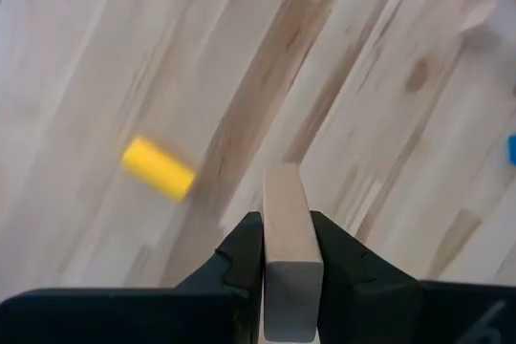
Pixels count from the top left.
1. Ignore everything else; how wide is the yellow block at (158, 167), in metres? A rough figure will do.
around 0.03 m
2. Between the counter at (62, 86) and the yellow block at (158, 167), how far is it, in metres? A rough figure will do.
around 0.11 m
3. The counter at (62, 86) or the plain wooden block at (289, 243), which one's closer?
the plain wooden block
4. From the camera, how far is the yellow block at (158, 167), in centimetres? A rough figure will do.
around 27 cm
